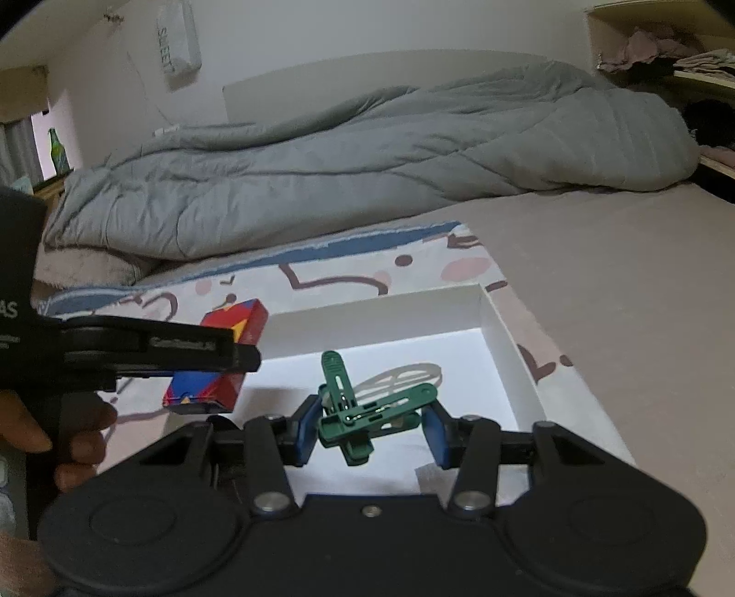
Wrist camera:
Which one is more distant from the lens: point [274, 90] or point [316, 316]? point [274, 90]
what is distance between point [274, 90] and point [417, 343]
In cm, please. Just the number. 105.3
Measure point [279, 156] to point [545, 394], straight line. In cm, please. Just the number. 69.2
